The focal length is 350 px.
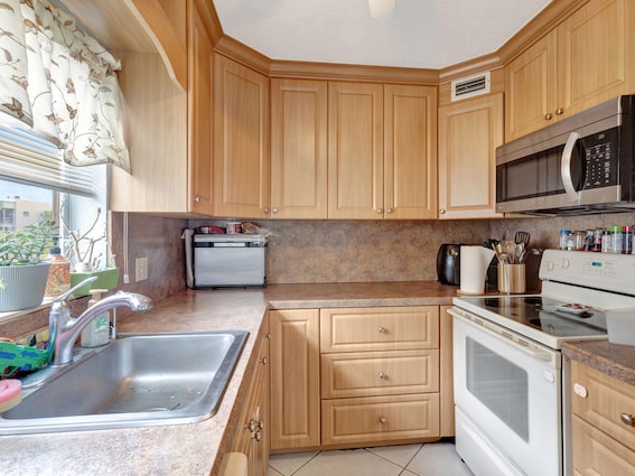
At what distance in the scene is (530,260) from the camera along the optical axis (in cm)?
211

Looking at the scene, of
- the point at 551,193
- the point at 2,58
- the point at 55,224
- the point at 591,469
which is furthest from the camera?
the point at 551,193

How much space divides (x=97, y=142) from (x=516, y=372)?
177cm

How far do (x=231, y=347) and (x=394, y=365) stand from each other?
3.65 feet

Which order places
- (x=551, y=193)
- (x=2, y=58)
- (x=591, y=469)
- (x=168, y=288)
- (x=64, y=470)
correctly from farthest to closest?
(x=168, y=288)
(x=551, y=193)
(x=591, y=469)
(x=2, y=58)
(x=64, y=470)

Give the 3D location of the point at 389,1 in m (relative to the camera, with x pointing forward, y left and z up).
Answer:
(1.20, -0.25, 0.82)

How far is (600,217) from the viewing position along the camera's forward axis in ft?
5.52

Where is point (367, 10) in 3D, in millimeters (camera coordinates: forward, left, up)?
(1545, -228, 1019)

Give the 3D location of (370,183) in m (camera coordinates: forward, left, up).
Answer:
(2.11, -0.33, 0.34)

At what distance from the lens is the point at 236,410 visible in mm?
732

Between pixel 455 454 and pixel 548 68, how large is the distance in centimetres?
202

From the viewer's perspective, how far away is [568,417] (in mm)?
1126

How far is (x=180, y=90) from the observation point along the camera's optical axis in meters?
1.42

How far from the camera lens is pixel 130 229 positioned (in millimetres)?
1533

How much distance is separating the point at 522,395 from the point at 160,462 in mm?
1323

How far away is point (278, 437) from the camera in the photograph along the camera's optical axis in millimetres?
1829

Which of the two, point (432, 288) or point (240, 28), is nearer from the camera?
point (240, 28)

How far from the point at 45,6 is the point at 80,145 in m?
0.39

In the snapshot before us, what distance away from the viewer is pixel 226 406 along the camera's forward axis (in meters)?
0.71

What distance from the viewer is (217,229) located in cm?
221

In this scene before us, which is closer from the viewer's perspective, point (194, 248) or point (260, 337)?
point (260, 337)

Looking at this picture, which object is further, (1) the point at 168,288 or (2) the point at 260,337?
(1) the point at 168,288

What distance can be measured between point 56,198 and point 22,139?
0.26 meters
